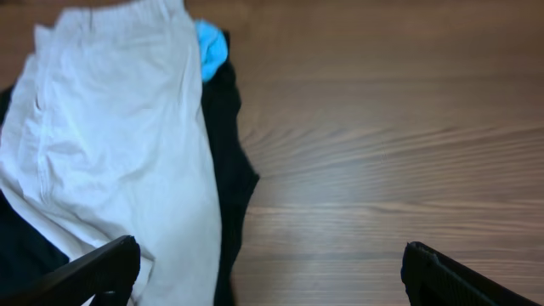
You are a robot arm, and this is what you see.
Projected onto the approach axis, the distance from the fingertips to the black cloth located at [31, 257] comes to 0.201 m.
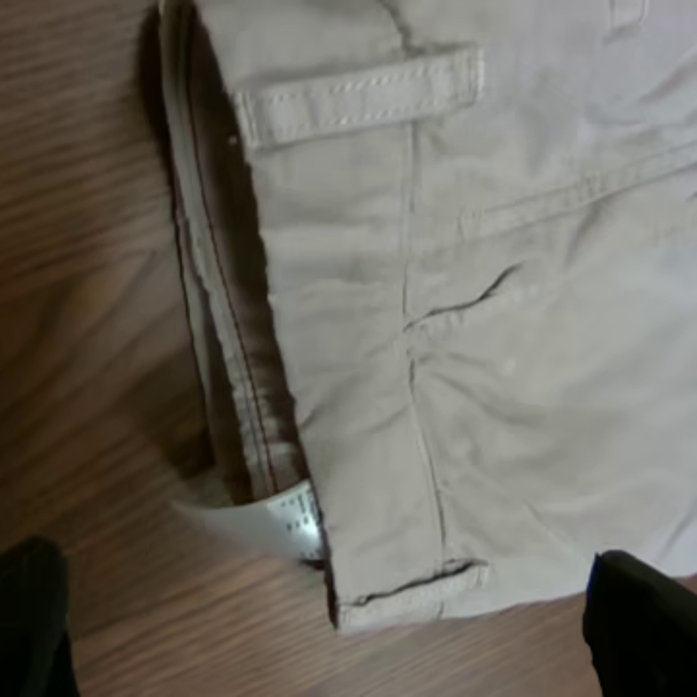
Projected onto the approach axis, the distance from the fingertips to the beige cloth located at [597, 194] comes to 0.136 m.
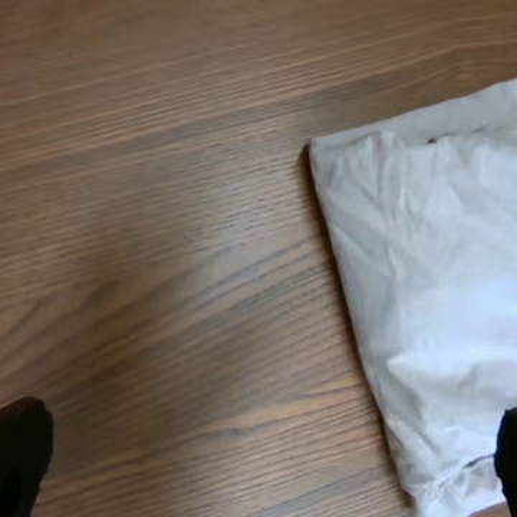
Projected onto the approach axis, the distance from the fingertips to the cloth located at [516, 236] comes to 0.222 m.
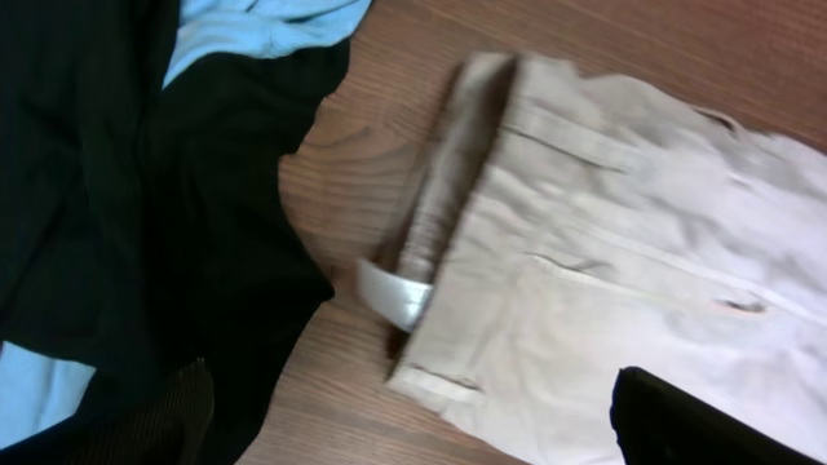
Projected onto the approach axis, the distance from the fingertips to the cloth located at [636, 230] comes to 0.192 m.
